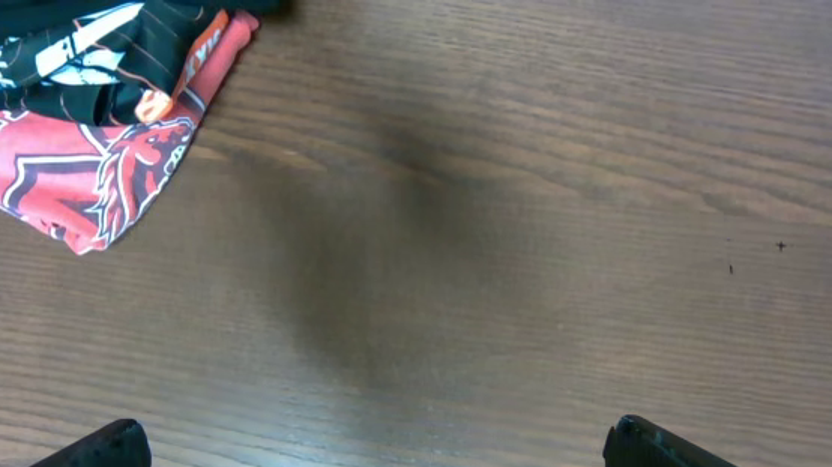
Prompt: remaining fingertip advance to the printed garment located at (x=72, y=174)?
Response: The along-axis distance from the fingertips to the printed garment located at (x=72, y=174) works out to 19.4 centimeters.

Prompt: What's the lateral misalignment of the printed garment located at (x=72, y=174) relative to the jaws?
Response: Seen from the wrist camera, the printed garment located at (x=72, y=174) is offset from the fingertips by 17.0 centimeters left.

